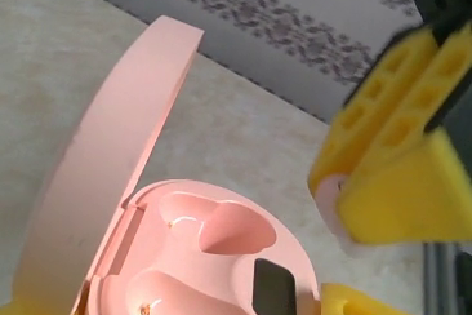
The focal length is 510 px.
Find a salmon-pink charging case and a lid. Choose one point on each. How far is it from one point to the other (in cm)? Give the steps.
Salmon-pink charging case: pixel (190, 287), depth ≈ 8.4 cm
Lid: pixel (110, 145), depth ≈ 6.9 cm
Difference in the image plane ≈ 2.6 cm
Depth difference = 8.4 - 6.9 = 1.5 cm
Distance = √(difference in the image plane² + depth difference²) = √(2.6² + 1.5²) = 3.0 cm
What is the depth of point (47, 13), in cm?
69.1
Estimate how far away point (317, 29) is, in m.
0.763
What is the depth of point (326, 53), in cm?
77.3
